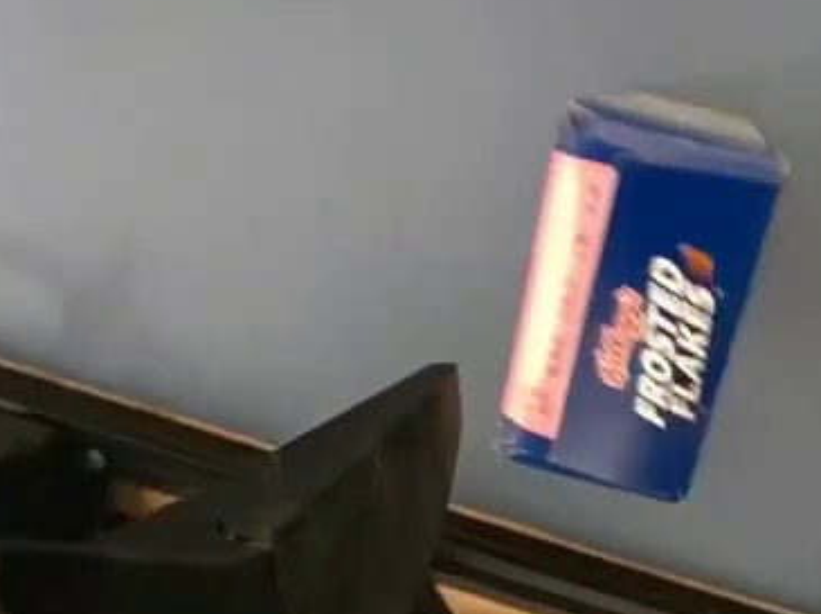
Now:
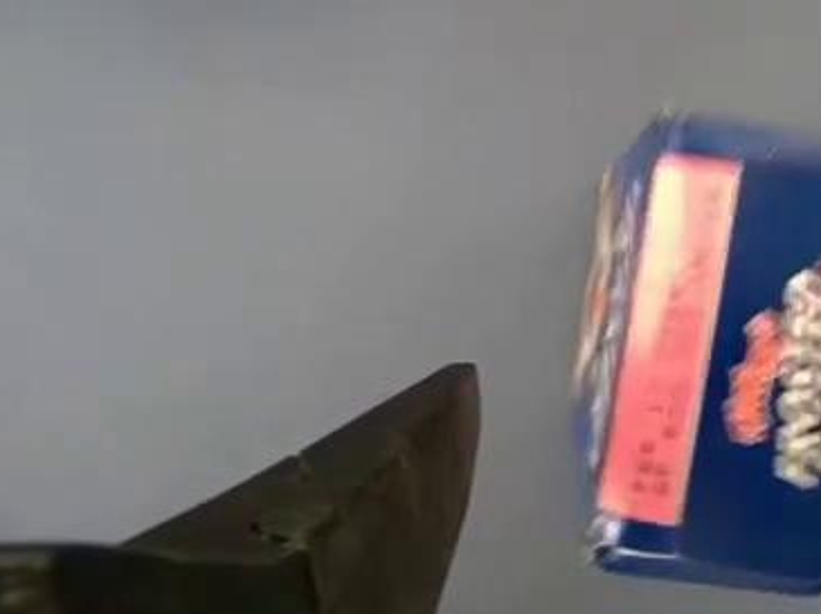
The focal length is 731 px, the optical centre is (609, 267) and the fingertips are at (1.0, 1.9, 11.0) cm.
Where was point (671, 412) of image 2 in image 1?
[555, 356]
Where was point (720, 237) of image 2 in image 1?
[599, 226]
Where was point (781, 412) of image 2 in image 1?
[642, 365]
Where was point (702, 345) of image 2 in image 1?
[578, 308]
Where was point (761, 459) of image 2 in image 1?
[624, 398]
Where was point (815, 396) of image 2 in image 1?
[670, 356]
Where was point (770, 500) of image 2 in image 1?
[632, 430]
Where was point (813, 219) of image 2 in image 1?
[681, 214]
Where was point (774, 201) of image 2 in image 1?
[648, 198]
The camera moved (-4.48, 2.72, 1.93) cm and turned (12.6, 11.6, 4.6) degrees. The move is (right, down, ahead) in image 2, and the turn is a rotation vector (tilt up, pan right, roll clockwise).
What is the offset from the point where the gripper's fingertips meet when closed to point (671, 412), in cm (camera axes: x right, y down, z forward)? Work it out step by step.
Match in image 1: (555, 356)
Lens distortion: small
Corrected for the turn = (555, 356) rotated by (-12.6, -11.6, -4.6) degrees = (409, 544)
Shift in x = 409 - 671 = -262 px
Pixels from centre = 409 - 609 = -200 px
Depth = (focal length * move right - pixels from centre * move ahead) / shift = (731 * (-4.48) - (-200) * 1.93) / (-262) = (-3274.88 - (-386)) / (-262) = -2888.88 / (-262) = 11.0 cm
Right of the camera = (x - centre x) * depth / focal length = (671 - 609) * 11.0 / 731 = 0.9 cm
Down from the camera = (y - centre y) * depth / focal length = (412 - 267) * 11.0 / 731 = 2.2 cm
From the fingertips = (right, down, depth) - fingertips = (0.9, 2.2, 11.0) - (1.0, 1.9, 11.0) = (-0.1, 0.3, 0.0) cm
Between the fingers? yes
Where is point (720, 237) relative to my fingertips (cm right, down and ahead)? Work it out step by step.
Match in image 1: (599, 226)
Lens distortion: small
Corrected for the turn = (599, 226) rotated by (-12.6, -11.6, -4.6) degrees = (450, 396)
Shift in x = 450 - 720 = -270 px
Pixels from centre = 450 - 609 = -159 px
Depth = (focal length * move right - pixels from centre * move ahead) / shift = (731 * (-4.48) - (-159) * 1.93) / (-270) = (-3274.88 - (-306.87)) / (-270) = -2968.01 / (-270) = 11.0 cm
Right of the camera = (x - centre x) * depth / focal length = (720 - 609) * 11.0 / 731 = 1.7 cm
Down from the camera = (y - centre y) * depth / focal length = (237 - 267) * 11.0 / 731 = -0.5 cm
From the fingertips = (right, down, depth) - fingertips = (1.7, -0.5, 11.0) - (1.0, 1.9, 11.0) = (0.7, -2.4, 0.0) cm
Between the fingers? no
